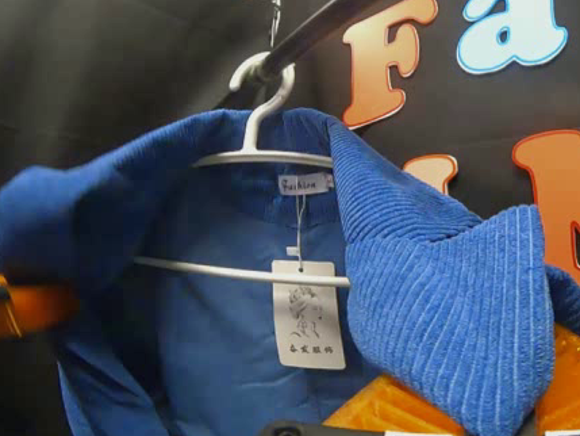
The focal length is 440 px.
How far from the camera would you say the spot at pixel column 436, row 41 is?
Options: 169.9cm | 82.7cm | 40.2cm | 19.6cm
82.7cm
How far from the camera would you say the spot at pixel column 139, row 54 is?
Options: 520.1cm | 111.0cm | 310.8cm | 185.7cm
111.0cm
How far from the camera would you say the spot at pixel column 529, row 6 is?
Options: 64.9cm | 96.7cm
64.9cm
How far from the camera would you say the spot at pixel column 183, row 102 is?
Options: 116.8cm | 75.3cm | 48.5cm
116.8cm
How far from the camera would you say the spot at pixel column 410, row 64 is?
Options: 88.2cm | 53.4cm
88.2cm
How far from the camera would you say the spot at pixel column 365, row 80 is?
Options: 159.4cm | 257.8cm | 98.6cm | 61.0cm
98.6cm
